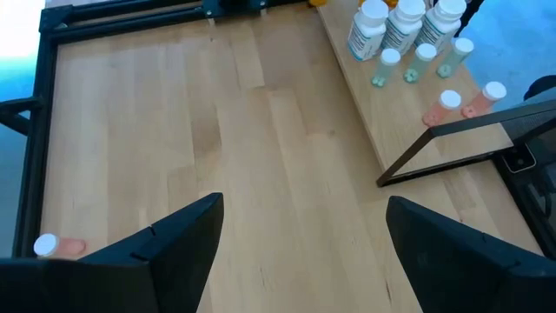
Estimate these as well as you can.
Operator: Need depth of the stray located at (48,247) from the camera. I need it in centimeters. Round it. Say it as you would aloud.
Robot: Thirty-five centimetres
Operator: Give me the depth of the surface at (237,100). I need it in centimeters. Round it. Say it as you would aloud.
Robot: Fifty centimetres
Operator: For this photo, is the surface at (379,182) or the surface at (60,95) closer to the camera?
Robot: The surface at (379,182)
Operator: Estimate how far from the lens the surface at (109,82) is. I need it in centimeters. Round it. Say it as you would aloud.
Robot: Fifty-two centimetres
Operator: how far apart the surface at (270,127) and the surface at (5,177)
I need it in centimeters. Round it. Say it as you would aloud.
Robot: Forty-four centimetres
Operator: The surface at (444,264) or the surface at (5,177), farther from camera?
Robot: The surface at (5,177)
